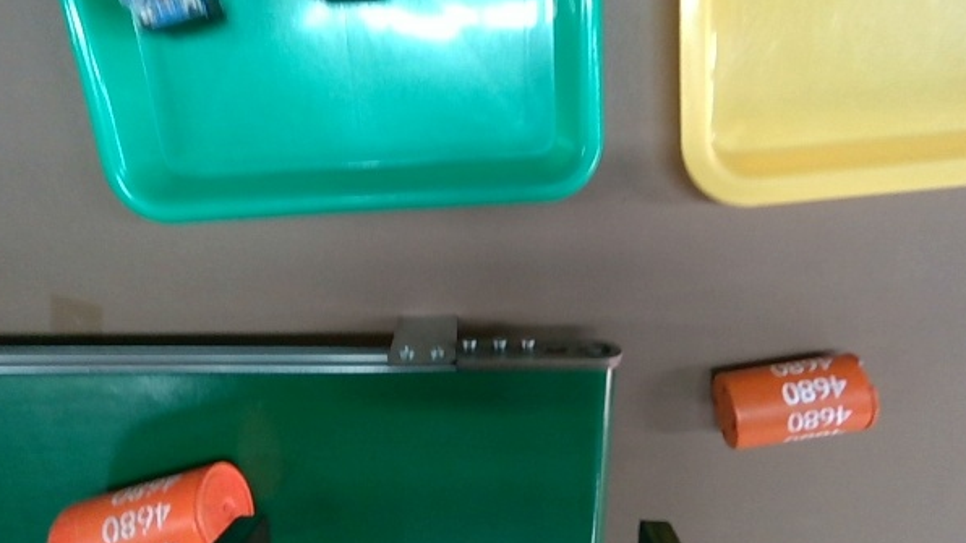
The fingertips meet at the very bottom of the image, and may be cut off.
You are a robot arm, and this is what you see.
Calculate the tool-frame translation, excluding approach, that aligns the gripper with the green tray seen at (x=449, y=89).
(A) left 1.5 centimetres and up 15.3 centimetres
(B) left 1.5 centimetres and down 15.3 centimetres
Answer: A
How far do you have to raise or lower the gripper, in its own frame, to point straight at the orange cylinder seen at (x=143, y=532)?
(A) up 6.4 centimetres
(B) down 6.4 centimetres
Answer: B
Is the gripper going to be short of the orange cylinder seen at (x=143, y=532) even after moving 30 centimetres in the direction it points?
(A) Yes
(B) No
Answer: B
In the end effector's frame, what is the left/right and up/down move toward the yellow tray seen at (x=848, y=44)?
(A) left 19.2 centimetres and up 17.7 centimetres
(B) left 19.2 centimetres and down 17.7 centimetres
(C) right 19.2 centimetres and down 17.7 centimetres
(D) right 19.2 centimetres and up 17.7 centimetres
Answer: D
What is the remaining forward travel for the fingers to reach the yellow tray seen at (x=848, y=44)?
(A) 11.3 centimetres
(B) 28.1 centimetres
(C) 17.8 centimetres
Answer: C
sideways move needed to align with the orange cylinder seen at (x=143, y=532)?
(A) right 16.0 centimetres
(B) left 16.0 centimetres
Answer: B
